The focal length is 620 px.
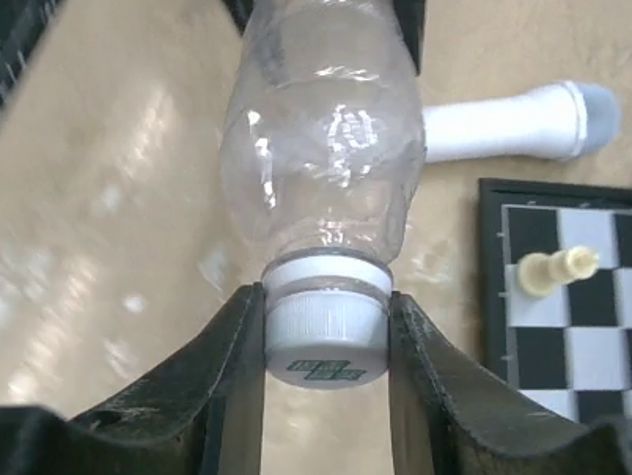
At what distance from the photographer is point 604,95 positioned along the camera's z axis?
360 mm

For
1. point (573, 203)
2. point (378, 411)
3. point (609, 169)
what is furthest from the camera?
point (609, 169)

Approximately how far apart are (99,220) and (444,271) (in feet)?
0.654

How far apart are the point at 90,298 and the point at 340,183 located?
0.748ft

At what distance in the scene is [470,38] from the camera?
404 mm

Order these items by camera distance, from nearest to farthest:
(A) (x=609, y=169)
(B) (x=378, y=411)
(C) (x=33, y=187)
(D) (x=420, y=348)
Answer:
1. (B) (x=378, y=411)
2. (D) (x=420, y=348)
3. (C) (x=33, y=187)
4. (A) (x=609, y=169)

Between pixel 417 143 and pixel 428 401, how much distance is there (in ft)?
0.312

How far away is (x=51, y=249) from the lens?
33.6 centimetres

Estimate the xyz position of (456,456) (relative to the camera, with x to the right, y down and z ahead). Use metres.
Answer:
(0.007, 0.012, 0.032)

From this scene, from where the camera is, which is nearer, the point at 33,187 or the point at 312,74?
the point at 312,74

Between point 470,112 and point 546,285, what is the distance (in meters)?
0.107

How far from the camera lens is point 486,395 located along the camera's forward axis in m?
0.082

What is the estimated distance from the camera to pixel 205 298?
0.344 metres

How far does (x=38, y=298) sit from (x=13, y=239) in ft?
0.113

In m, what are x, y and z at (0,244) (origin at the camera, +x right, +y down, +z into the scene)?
(-0.167, 0.004, 0.332)

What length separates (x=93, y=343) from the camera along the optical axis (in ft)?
1.083

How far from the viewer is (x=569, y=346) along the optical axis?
1.150ft

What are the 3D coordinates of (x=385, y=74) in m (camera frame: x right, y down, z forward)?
(0.018, -0.042, 0.159)

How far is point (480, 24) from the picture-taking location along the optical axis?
1.336ft

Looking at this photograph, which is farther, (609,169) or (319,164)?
(609,169)

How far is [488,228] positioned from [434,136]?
62 millimetres

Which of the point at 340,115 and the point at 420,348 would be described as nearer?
the point at 420,348

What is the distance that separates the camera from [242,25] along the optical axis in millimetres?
207
